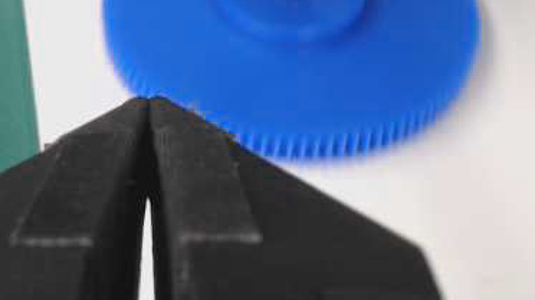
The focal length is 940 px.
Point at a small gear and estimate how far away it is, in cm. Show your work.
Pixel: (337, 69)
Opposite edges: (105, 33), (479, 25)
Apparent size = sqrt((479 - 105)^2 + (33 - 25)^2) = 374 px
Real size ≈ 14.4 cm
Distance from the camera = focal length * real size / apparent size = 940 * 14.4 / 374 = 36.2 cm
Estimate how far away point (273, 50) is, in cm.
35.3
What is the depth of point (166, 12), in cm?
36.9
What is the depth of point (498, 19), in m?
0.381
